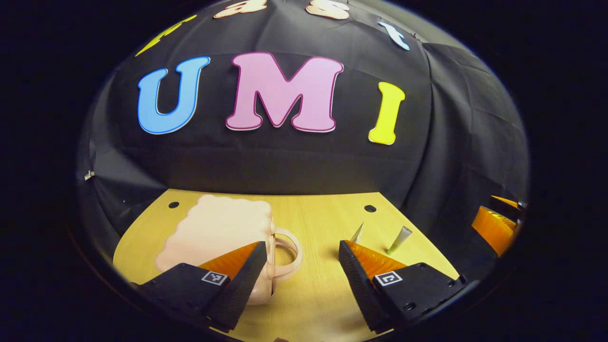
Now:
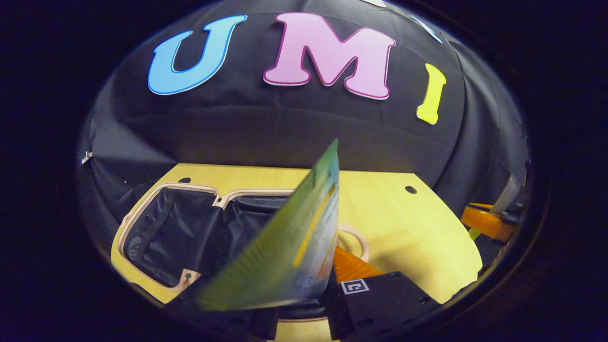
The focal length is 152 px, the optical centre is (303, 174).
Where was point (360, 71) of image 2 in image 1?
[305, 108]
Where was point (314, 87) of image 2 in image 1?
[267, 129]
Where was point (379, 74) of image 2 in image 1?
[324, 108]
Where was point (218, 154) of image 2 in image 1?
[200, 183]
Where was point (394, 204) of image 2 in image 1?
[349, 224]
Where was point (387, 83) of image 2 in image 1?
[333, 115]
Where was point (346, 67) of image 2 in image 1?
[292, 106]
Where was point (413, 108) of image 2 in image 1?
[365, 133]
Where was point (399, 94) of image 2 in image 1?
[347, 123]
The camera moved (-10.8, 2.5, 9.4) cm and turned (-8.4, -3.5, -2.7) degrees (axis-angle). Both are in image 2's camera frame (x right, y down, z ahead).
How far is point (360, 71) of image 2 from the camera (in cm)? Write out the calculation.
Match in image 1: (305, 108)
Lens distortion: too large to triangulate
Depth: about 29.7 cm
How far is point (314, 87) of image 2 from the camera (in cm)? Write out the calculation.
Match in image 1: (267, 129)
Lens distortion: too large to triangulate
Depth: about 33.1 cm
